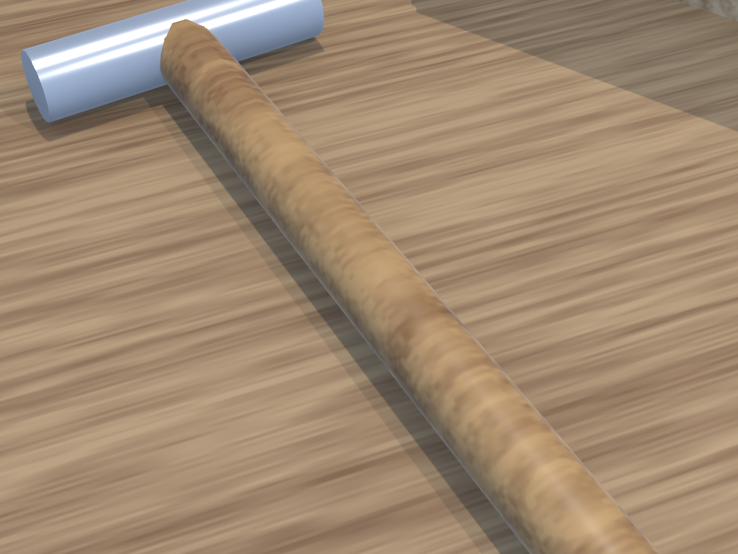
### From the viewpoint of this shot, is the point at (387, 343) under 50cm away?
Yes.

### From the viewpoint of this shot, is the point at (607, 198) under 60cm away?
Yes.

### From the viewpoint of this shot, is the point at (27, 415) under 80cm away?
Yes.

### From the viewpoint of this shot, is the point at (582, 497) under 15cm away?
No.

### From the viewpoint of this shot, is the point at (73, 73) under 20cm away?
No.

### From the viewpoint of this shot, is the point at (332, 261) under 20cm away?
No.

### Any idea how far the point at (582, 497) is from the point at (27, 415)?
I'd say 15.9cm.

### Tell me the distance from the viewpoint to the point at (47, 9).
Maybe 50.1cm.

